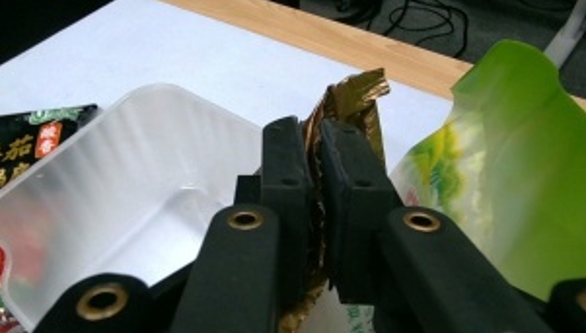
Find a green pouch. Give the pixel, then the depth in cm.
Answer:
(540,189), 9.6 cm

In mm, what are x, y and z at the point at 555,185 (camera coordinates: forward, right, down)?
(92, 55, 4)

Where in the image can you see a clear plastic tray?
(123,170)

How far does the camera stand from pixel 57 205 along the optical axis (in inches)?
9.43

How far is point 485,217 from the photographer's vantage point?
108 mm

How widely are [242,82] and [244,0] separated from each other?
7.63 inches

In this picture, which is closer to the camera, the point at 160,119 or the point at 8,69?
the point at 160,119

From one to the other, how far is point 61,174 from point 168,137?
0.070 meters

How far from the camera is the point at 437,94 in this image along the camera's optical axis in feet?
1.264

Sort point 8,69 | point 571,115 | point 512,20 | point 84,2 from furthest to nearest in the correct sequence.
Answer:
point 512,20 > point 84,2 > point 8,69 > point 571,115

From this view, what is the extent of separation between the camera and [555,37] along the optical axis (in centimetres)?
141.6

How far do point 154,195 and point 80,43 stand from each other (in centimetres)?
26.4

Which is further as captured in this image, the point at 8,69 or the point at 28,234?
the point at 8,69

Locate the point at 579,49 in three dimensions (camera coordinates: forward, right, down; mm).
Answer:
(1412, 941, -386)

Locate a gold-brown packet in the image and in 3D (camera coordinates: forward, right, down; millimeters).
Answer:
(355,100), at (135, 20, -21)

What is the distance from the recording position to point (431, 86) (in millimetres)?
394

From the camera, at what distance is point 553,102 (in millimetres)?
106

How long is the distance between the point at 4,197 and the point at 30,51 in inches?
12.79

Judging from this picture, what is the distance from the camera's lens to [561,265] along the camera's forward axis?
76mm

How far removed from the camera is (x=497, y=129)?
132 mm
